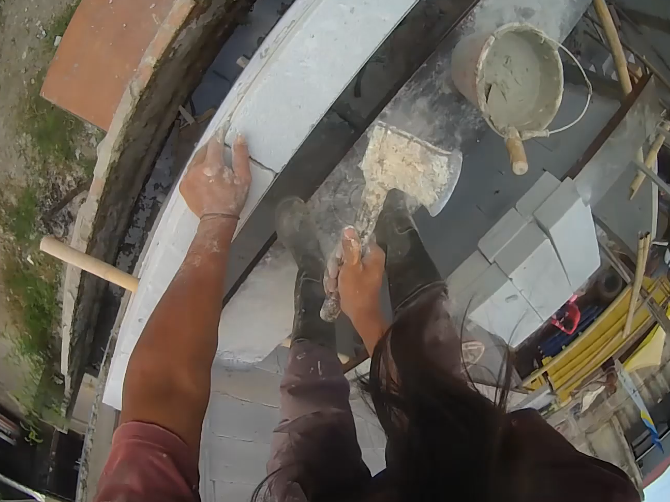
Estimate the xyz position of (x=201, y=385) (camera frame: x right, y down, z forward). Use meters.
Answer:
(-0.133, 0.139, 0.284)

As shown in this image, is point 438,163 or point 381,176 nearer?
point 438,163

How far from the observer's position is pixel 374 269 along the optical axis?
1.431ft

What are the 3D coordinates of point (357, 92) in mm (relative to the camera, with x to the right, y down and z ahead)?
(211, -1328, 2443)

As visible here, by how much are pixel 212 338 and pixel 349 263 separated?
0.653 feet

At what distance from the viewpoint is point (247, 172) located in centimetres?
42.7

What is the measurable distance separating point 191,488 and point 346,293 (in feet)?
1.032

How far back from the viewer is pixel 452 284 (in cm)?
119.0

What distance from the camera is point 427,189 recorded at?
0.363 m

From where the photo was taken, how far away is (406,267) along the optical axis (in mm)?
707

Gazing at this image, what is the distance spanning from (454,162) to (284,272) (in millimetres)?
766

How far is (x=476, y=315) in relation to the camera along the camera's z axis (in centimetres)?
109.0

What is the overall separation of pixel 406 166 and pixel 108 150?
5.849 ft

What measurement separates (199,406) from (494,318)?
1157mm

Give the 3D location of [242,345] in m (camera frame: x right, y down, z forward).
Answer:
(-0.371, 0.389, 1.222)

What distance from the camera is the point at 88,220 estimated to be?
166.5cm

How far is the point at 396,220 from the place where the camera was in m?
0.780

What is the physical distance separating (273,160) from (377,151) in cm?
16.0

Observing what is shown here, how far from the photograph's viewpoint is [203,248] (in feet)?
1.277
